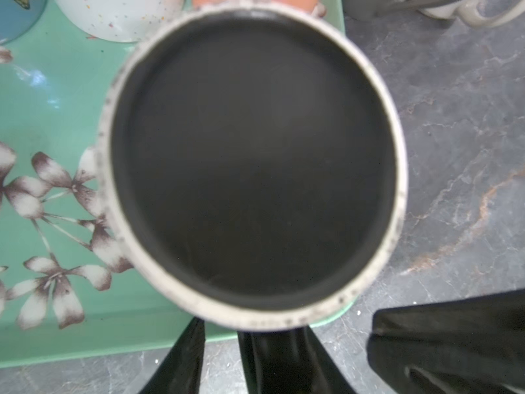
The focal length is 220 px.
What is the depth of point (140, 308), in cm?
13.2
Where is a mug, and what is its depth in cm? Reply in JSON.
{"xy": [6, 17], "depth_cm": 13.0}
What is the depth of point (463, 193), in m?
0.186
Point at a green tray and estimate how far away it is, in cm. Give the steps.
Pixel: (34, 100)
Edge pixels: (25, 34), (64, 358)
Apparent size = sqrt((64 - 25)^2 + (358 - 34)^2) = 326 px
Actual size ≈ 18.4 cm
Distance = focal length * actual size / apparent size = 220 * 18.4 / 326 = 12.4 cm
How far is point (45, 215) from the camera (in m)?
0.130
